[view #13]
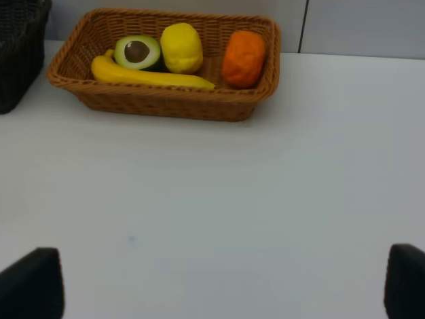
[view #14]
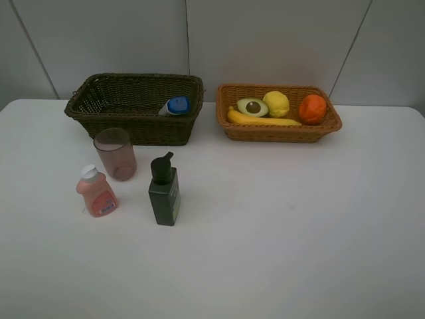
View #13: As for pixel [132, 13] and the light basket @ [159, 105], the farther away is pixel [132, 13].
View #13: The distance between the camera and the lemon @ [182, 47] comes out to twenty-two inches.
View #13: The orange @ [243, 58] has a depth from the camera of twenty-one inches.
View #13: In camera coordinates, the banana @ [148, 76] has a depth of twenty-two inches.
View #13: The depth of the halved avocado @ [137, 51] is twenty-three inches.
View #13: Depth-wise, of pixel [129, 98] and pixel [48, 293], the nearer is pixel [48, 293].
